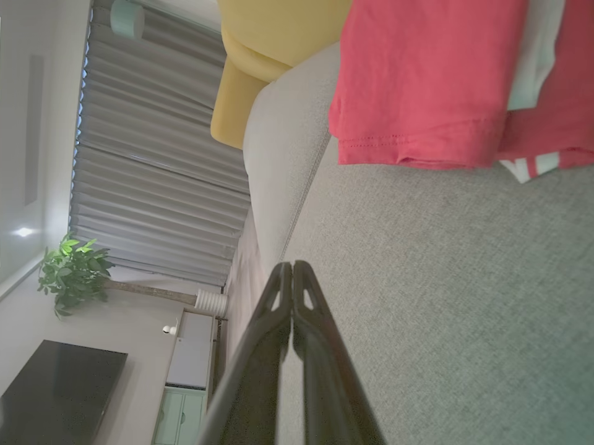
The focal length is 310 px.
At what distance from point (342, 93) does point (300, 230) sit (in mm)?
207

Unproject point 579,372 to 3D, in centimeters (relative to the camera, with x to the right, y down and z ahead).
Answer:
(9.8, 5.2, 9.9)

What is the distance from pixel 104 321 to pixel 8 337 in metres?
0.769

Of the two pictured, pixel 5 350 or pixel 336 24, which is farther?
pixel 5 350

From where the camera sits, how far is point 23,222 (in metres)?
3.272

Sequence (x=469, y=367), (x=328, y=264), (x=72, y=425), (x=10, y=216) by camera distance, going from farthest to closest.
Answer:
(x=10, y=216)
(x=72, y=425)
(x=328, y=264)
(x=469, y=367)

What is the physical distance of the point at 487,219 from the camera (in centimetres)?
14.6

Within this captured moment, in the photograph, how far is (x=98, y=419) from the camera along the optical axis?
6.711 feet

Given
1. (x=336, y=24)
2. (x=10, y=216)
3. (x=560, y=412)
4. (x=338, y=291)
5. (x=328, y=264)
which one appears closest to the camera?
(x=560, y=412)

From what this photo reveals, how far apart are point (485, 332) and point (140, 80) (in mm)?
3876

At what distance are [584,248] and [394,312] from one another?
9.7 centimetres

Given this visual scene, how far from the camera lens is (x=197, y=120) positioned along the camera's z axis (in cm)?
348.3

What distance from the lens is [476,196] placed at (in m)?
0.155

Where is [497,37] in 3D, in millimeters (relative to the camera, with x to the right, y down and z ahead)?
(74, -69, 117)

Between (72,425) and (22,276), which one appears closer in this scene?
(72,425)

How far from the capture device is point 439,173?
183 millimetres

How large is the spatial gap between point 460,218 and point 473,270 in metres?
0.029

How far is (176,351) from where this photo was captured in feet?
8.437

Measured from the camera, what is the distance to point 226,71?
8.459 feet

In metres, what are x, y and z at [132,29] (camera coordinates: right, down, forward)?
(-1.407, -1.651, 2.642)

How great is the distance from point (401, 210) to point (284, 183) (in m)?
0.480

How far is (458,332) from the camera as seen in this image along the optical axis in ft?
0.467

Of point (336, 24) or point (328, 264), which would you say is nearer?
point (328, 264)
